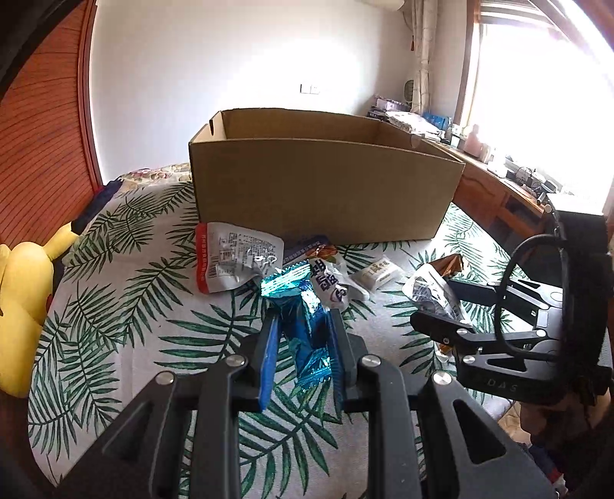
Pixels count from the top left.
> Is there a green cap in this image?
no
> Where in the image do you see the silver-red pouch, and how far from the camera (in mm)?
column 234, row 257, 199 millimeters
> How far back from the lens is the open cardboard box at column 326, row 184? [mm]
Roughly 208 millimeters from the viewpoint.
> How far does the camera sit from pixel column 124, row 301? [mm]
175 millimeters or so.
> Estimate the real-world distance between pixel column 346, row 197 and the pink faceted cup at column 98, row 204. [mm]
I don't see any pink faceted cup in this image.
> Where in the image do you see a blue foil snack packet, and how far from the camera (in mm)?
column 303, row 326, 113 millimeters
